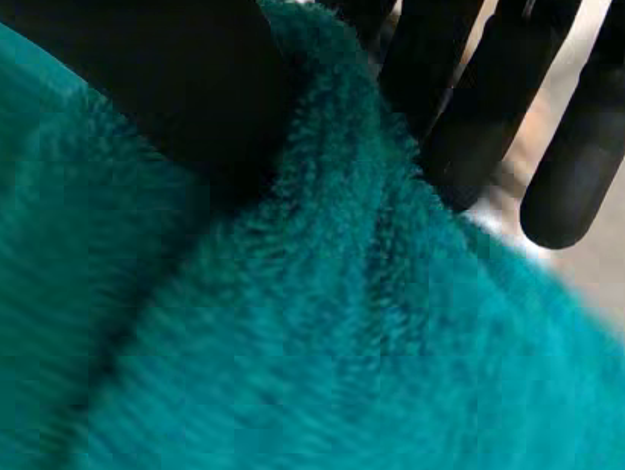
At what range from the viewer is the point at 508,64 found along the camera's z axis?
129 mm

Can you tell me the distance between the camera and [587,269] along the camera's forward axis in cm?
69.6

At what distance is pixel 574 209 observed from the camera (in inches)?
4.65

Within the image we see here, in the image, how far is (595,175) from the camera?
117 mm

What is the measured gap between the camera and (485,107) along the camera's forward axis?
0.131 m

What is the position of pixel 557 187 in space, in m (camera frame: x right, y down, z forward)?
(0.050, -0.010, 0.119)

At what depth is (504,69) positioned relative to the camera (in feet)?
0.425

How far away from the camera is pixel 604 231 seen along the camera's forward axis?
70.0cm

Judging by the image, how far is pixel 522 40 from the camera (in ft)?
0.418

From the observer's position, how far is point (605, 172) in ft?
0.384
